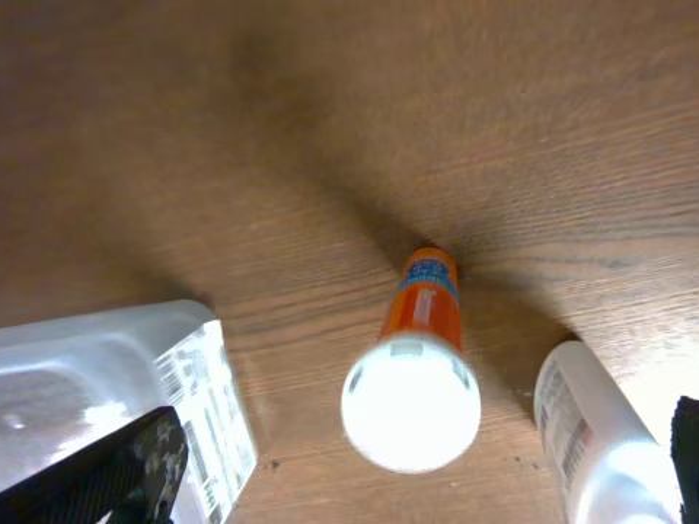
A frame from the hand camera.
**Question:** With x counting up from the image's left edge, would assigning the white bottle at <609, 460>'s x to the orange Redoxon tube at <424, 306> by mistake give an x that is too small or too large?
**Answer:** too large

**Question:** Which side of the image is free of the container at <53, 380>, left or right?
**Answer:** right

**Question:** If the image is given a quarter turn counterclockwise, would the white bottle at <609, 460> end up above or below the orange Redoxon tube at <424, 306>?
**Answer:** above

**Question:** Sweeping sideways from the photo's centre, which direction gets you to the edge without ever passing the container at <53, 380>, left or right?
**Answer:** right

